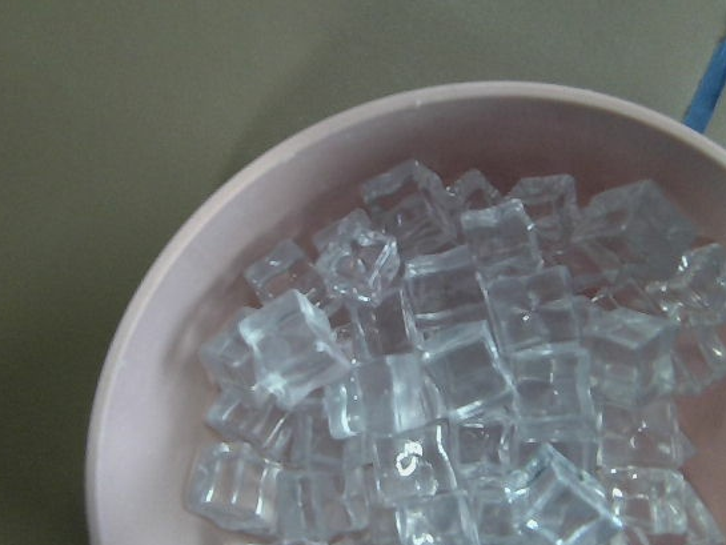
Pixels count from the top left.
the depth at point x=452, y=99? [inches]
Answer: 5.6 in.
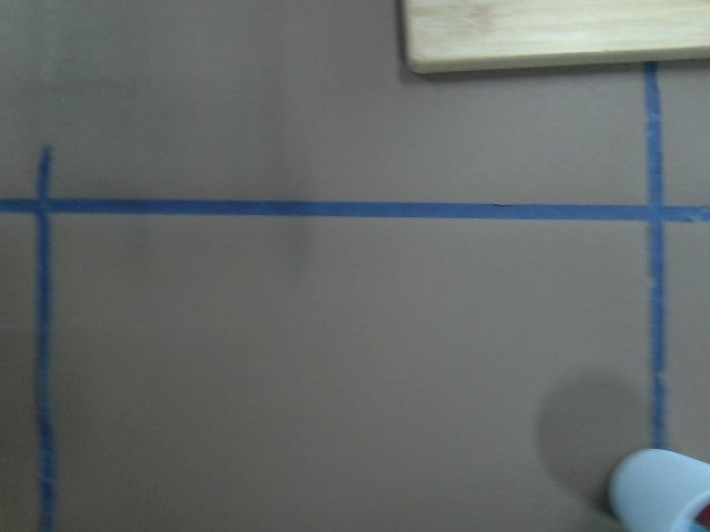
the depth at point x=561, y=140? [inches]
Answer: 13.1 in.
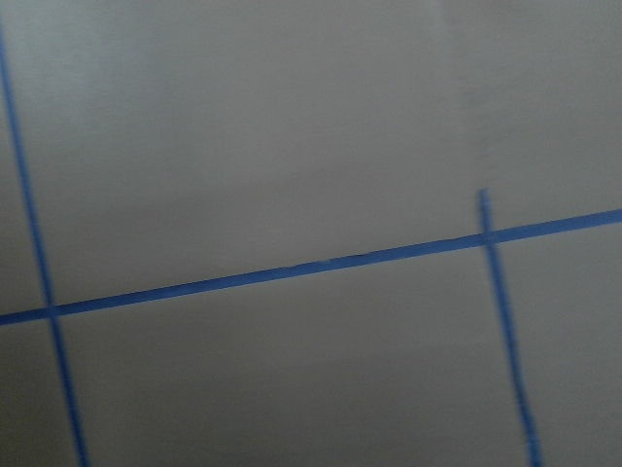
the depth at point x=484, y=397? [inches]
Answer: 14.4 in.
